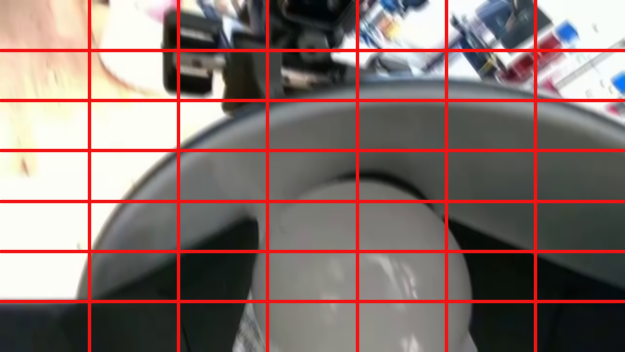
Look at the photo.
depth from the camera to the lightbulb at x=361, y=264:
2.8in.
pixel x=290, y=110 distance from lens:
2.7in.
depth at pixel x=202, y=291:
2.6in.
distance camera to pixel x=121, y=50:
17.0in.
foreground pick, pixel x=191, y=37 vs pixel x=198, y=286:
Pixel x=198, y=286.
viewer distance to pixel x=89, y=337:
1.5in.
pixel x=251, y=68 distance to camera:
7.2in.
